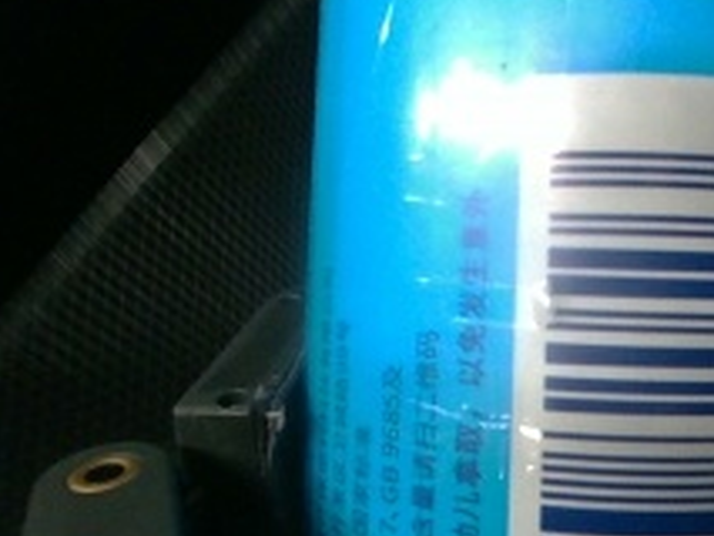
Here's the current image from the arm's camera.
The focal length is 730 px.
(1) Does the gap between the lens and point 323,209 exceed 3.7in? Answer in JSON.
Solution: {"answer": false}
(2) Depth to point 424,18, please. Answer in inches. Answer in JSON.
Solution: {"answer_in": 2.5}
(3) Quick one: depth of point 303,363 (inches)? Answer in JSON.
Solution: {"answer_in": 3.2}
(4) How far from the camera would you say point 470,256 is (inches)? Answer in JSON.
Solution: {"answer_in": 2.4}
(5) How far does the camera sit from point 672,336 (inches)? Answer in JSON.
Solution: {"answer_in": 2.2}
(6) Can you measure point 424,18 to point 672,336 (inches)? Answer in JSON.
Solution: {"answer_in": 1.4}
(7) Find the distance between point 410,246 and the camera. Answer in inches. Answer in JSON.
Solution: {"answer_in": 2.5}
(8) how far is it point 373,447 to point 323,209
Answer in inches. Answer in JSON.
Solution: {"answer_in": 0.9}
